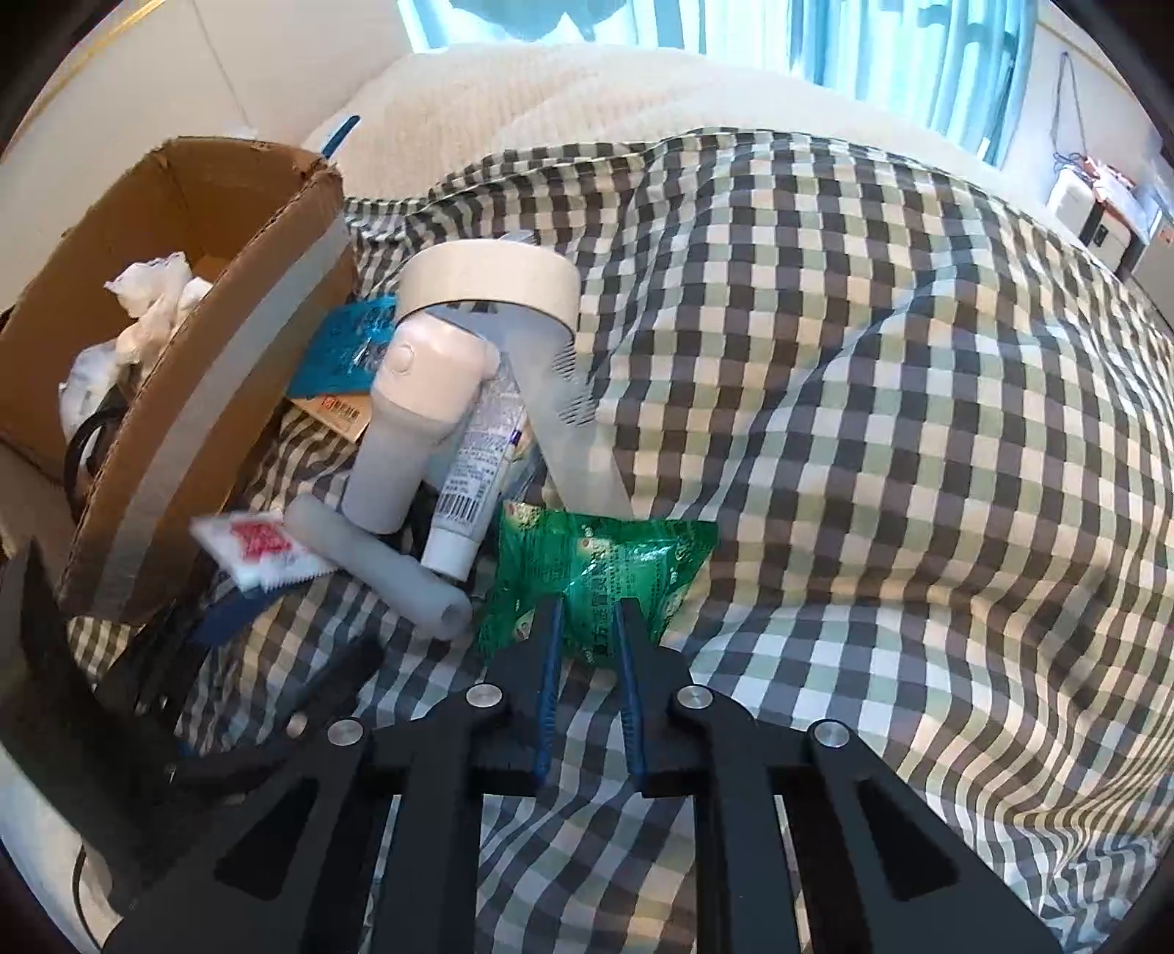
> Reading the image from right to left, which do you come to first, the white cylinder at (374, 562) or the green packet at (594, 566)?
the green packet
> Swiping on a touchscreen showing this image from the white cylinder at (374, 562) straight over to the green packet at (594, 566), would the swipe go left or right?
right
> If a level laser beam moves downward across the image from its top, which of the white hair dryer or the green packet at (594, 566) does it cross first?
the white hair dryer
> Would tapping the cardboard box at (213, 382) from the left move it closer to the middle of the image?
yes
